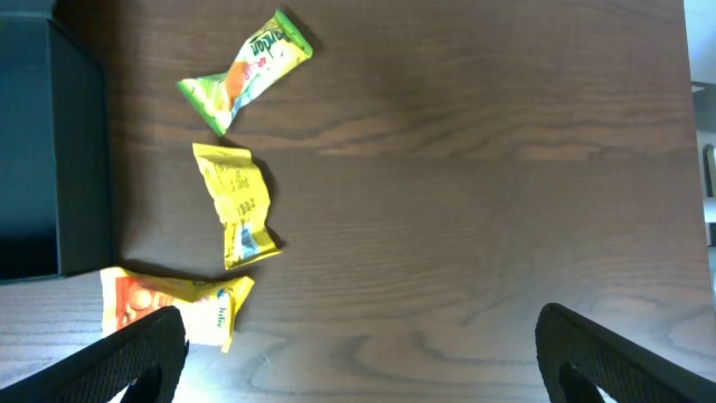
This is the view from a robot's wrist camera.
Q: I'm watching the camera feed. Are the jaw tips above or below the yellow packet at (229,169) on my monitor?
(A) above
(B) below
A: B
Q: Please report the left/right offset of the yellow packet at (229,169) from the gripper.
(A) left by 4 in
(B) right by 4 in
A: A
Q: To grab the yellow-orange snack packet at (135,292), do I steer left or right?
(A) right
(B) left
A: B
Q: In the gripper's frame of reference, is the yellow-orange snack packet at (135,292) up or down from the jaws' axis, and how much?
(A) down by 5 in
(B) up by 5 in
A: A
